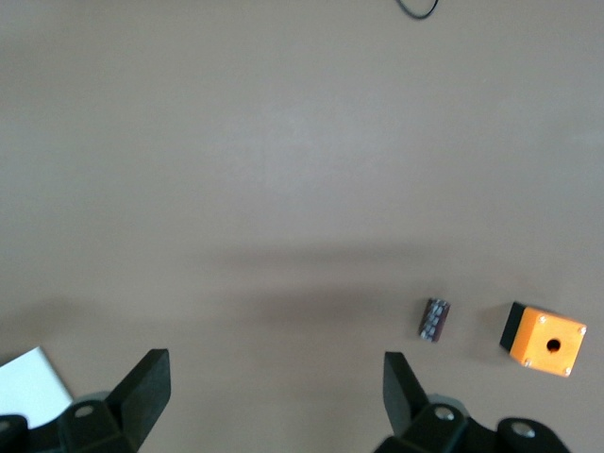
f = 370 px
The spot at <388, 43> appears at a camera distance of 53.6 cm.
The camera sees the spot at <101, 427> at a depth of 9.6 cm.
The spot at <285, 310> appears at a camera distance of 58.0 cm.
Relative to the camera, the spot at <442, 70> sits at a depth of 53.9 cm.
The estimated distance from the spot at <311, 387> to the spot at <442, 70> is 53.3 cm.
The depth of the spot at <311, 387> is 59.4 cm.
